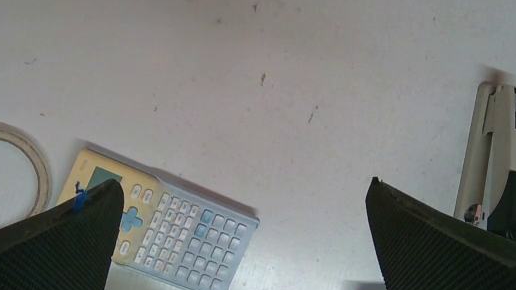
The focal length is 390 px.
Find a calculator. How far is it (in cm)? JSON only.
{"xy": [182, 237], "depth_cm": 33.2}
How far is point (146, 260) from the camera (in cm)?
32.8
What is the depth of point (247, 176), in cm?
35.2
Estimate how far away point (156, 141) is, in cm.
33.7
